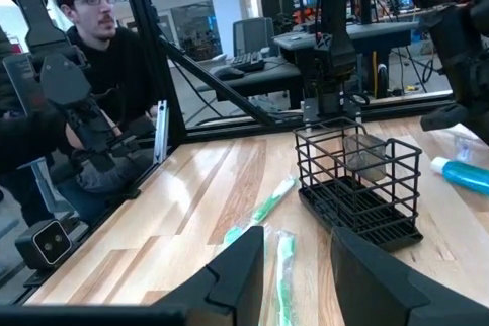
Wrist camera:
The blue tube, relative to the gripper: left side or right side? -> Right.
Would the gripper still be short of the blue tube after advancing 22 cm in the direction it points? -> Yes.
